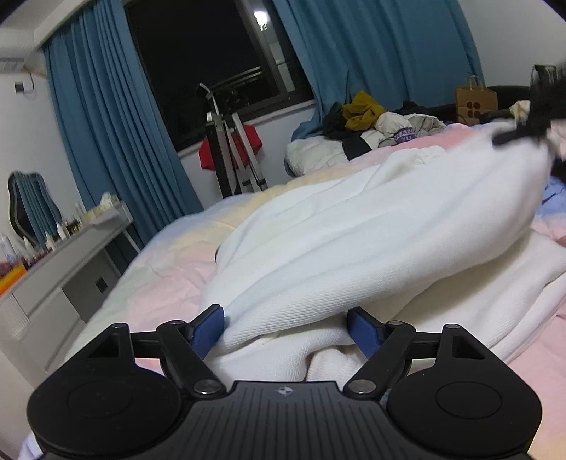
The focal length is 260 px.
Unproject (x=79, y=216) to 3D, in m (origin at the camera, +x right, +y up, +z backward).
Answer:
(-1.524, 0.247, -1.508)

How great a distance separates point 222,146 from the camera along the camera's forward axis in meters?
1.01

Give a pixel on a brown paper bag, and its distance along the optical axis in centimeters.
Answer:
(475, 102), 128.1 centimeters

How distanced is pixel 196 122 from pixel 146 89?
48.9 centimetres

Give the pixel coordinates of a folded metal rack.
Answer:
[229,149]

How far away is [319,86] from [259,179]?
0.71 m

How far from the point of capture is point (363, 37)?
1365mm

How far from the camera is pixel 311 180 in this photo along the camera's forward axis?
625 mm

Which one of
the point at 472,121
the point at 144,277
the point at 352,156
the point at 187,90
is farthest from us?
the point at 187,90

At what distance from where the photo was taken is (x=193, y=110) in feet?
5.63

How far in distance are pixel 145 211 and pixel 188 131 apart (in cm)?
68.3

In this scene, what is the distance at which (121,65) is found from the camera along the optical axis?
4.323 ft

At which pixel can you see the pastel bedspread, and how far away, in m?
(159, 269), 0.461 m

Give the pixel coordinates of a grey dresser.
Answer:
[71,262]

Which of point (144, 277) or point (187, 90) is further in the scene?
point (187, 90)

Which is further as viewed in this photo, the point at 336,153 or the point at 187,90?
the point at 187,90

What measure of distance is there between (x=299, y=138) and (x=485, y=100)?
1.38 metres

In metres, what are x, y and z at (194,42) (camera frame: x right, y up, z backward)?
(-0.703, 1.594, -1.493)

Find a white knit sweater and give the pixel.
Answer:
[371,226]

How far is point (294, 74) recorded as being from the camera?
164.4 cm

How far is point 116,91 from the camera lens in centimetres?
139.3

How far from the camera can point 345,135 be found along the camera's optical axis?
4.221 ft
